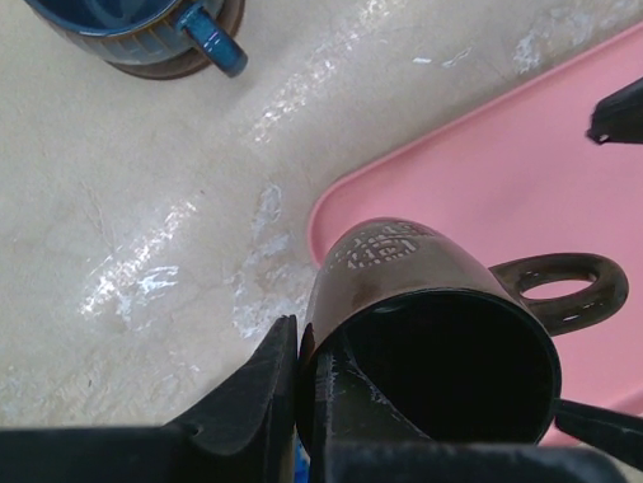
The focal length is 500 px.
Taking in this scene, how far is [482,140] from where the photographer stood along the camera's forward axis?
275mm

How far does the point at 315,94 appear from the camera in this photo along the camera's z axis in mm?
270

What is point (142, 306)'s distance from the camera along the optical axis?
291mm

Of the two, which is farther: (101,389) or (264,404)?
(101,389)

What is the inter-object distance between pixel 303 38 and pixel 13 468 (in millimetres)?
263

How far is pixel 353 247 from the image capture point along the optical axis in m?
0.15

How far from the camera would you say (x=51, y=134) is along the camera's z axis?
27.0cm

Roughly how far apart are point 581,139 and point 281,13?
0.18 metres

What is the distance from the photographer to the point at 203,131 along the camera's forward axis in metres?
0.27

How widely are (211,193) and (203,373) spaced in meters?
0.11

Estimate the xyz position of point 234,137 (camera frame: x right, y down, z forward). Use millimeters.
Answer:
(-47, -57, 273)

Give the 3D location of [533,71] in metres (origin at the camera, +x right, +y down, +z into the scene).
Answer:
(0.118, -0.094, 0.271)

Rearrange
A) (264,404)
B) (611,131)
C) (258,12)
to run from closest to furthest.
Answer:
(264,404) < (611,131) < (258,12)

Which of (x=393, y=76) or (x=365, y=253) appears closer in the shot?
(x=365, y=253)

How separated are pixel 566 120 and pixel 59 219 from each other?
289 mm

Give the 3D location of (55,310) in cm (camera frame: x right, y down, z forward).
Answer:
(-15.4, 4.0, 29.0)

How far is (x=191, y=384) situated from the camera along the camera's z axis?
0.30 metres

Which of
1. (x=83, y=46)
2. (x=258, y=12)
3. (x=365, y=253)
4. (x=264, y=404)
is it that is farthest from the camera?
(x=258, y=12)

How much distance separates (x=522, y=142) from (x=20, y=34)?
27.4 centimetres

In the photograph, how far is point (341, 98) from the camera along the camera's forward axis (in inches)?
10.66

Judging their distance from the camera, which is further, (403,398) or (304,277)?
(304,277)

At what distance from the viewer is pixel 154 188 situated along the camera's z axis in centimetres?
27.8

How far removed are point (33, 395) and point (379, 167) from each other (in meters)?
0.25
